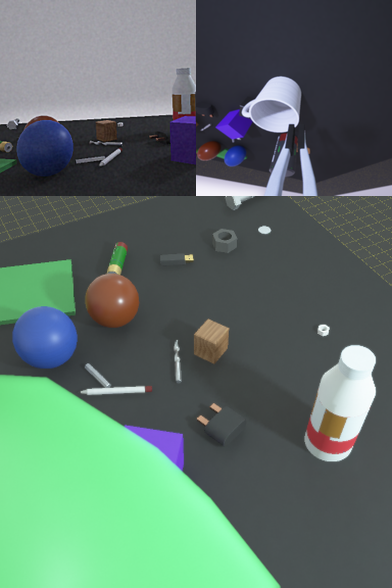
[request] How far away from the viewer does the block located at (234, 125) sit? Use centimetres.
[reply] 27 centimetres
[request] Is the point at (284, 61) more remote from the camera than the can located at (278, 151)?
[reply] no
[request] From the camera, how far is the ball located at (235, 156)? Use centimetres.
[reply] 39 centimetres
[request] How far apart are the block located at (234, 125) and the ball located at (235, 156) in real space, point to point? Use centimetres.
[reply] 20 centimetres
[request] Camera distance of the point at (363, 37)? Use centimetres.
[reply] 15 centimetres
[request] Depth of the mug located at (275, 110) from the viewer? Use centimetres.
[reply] 25 centimetres
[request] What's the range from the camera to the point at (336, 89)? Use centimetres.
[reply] 22 centimetres
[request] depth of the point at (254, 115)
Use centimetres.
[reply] 19 centimetres
